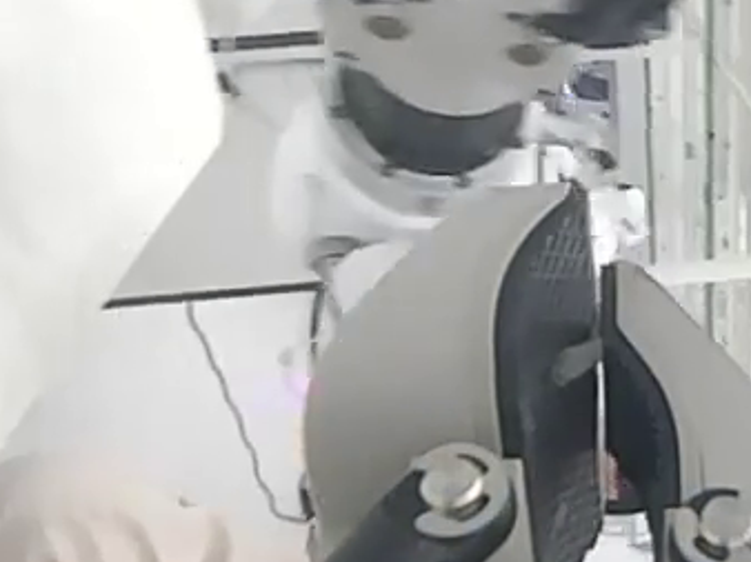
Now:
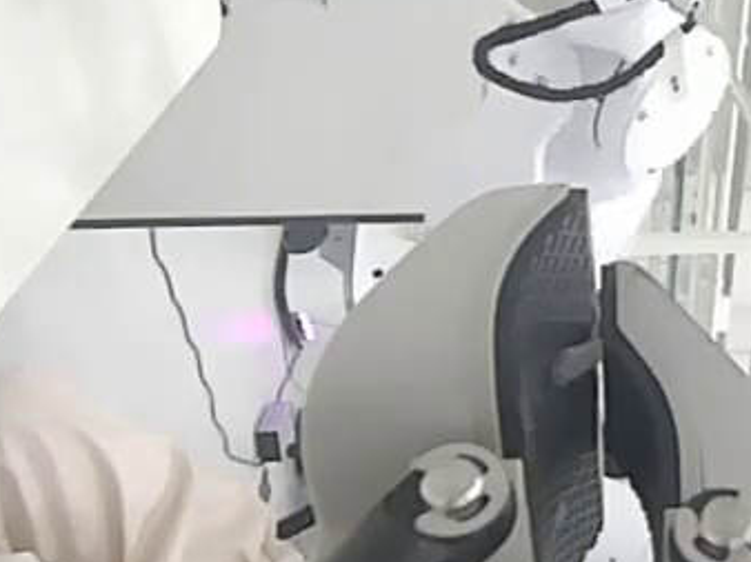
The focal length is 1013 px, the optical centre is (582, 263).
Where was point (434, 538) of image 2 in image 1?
on the gripper
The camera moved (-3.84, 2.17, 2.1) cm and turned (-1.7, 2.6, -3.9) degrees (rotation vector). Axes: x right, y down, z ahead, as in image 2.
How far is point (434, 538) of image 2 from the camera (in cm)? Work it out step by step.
In image 1: it moves with the camera, so can't triangulate
Estimated depth ≈ 8.8 cm
